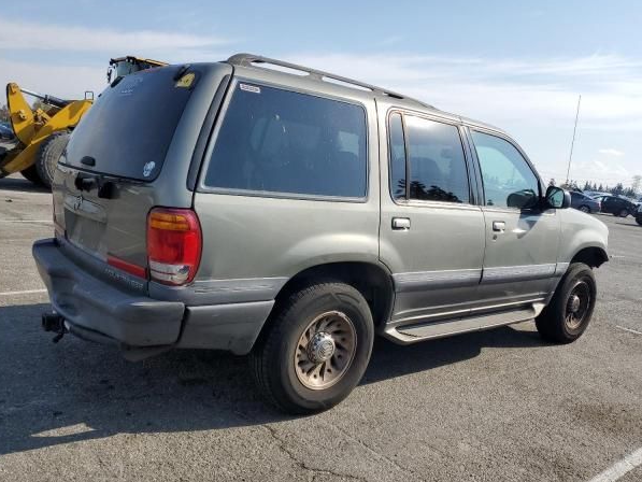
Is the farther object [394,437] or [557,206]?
[557,206]

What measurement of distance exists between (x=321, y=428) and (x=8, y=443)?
166 cm

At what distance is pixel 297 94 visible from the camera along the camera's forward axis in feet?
10.7

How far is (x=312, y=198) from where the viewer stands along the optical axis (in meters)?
3.21

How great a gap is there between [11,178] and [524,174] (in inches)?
655

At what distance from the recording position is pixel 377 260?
3516 mm

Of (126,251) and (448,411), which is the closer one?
(126,251)

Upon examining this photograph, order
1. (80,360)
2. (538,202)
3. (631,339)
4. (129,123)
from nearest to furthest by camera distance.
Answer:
(129,123), (80,360), (538,202), (631,339)

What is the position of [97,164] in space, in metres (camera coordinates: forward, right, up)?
(3.27, -1.32, 0.45)

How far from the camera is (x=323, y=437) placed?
318cm

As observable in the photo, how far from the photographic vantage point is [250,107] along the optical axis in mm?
3061

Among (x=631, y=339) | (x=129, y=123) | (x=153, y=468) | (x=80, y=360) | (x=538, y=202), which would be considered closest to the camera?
(x=153, y=468)

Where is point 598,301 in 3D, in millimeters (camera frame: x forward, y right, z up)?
(7618, 3782, -829)

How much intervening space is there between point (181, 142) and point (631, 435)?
11.0 ft

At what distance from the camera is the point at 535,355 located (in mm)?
5072

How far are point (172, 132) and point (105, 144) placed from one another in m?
0.67

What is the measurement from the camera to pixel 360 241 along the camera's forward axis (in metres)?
3.40

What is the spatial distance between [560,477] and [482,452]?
420 millimetres

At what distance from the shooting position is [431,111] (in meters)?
4.12

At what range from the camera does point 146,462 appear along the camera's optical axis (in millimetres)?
2746

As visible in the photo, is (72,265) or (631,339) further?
(631,339)

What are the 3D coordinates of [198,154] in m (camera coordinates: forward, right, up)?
(2.83, -0.62, 0.44)

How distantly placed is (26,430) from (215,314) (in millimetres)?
1167
